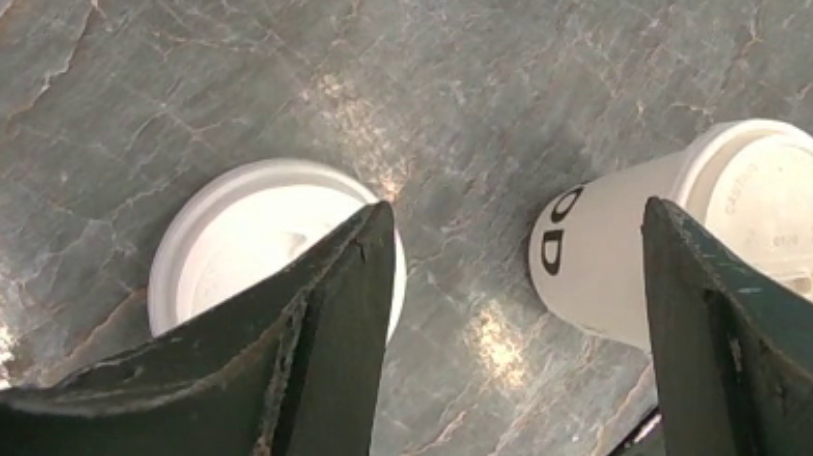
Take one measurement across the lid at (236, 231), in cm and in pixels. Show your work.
Real size: about 7.2 cm
Edge pixels: (149, 284), (336, 172)
Size in pixels = sqrt((336 - 149)^2 + (284 - 172)^2) = 218 px
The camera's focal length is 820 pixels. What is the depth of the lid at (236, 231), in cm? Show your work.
Distance = focal length * real size / size in pixels = 820 * 7.2 / 218 = 27.1 cm
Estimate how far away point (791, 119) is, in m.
0.436
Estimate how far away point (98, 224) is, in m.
0.272
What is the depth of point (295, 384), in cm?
8.5
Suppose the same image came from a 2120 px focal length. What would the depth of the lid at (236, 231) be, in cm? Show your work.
Distance = focal length * real size / size in pixels = 2120 * 7.2 / 218 = 70.0 cm
